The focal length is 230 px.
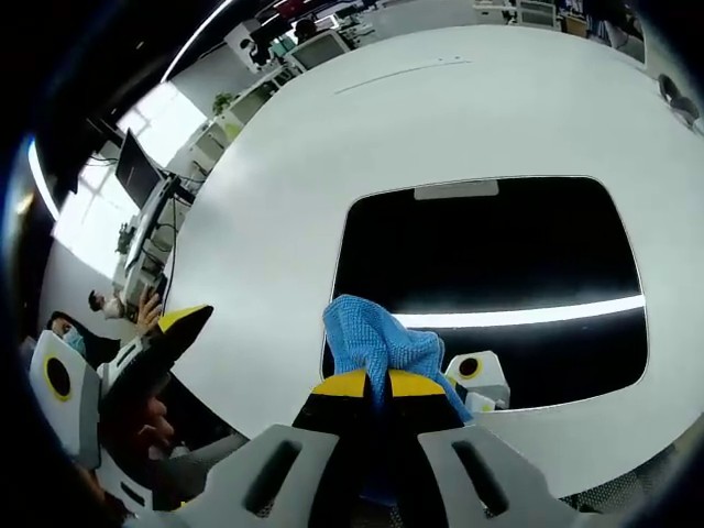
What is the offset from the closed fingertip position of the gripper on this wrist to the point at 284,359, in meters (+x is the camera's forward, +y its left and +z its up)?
(0.049, 0.078, -0.022)

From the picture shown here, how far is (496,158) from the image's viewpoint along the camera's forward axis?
6.58 inches

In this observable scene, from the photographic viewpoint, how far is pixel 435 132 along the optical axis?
0.703ft

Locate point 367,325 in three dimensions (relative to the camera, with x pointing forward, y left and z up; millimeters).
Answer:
(117, -3, -29)

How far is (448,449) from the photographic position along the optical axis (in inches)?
1.95

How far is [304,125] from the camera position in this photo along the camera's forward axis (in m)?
0.38

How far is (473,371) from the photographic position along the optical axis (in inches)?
4.25

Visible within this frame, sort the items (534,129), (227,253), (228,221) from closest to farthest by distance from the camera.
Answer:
(534,129) < (227,253) < (228,221)

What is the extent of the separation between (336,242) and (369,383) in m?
0.14

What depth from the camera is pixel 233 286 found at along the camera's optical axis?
9.79 inches

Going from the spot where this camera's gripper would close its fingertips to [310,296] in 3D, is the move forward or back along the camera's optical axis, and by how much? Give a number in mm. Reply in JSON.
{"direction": "forward", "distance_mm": 63}

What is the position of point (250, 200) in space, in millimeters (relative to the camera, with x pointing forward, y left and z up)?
(324, 178, 106)

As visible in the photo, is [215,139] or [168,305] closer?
[168,305]

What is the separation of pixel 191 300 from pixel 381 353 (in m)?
0.34

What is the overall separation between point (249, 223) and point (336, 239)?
164mm

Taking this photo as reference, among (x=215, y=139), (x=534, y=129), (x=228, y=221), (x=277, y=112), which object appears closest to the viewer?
(x=534, y=129)

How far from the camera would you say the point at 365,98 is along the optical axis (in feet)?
1.08

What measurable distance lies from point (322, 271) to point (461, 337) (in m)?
0.12

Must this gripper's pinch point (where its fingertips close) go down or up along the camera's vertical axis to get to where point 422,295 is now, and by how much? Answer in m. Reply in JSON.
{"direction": "up", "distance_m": 0.038}

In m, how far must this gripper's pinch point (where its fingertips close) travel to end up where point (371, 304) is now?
0.04

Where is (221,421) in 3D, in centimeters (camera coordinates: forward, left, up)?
(17.7, 15.6, -17.0)

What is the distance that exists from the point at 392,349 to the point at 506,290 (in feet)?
0.26

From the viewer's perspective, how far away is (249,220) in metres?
0.30

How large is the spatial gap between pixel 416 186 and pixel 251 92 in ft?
13.55

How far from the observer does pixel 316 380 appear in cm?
15.7

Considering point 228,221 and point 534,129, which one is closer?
point 534,129

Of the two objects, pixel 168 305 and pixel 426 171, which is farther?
pixel 168 305
